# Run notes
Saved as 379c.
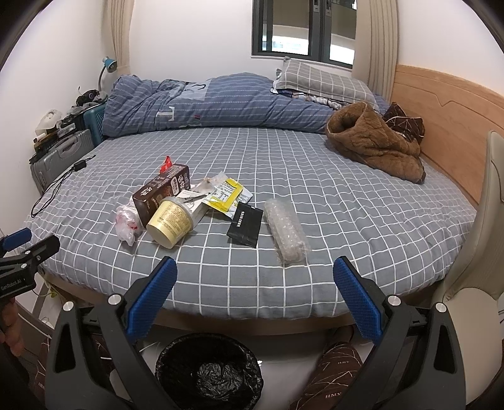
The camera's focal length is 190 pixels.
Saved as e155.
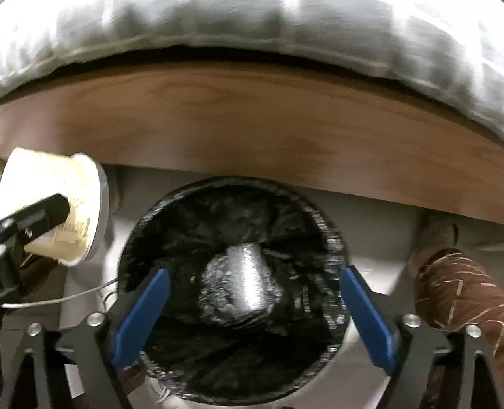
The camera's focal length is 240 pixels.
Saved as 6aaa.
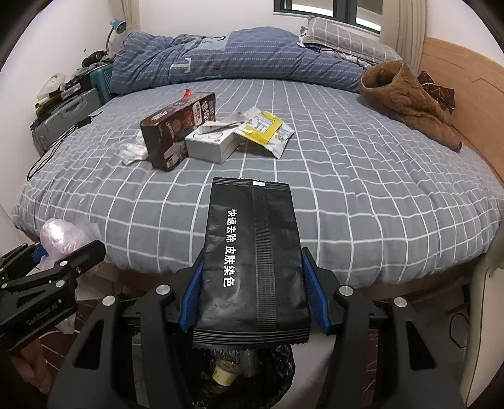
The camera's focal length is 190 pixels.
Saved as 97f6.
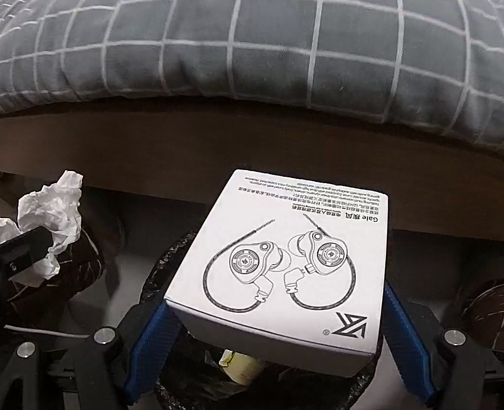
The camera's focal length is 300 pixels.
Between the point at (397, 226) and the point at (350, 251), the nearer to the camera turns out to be the point at (350, 251).
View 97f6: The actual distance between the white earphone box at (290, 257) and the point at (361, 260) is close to 25 mm.
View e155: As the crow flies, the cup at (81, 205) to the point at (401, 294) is 615 mm.
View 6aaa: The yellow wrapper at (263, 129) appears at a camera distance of 317 mm.
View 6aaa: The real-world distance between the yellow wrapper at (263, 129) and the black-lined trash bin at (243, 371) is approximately 621 mm.
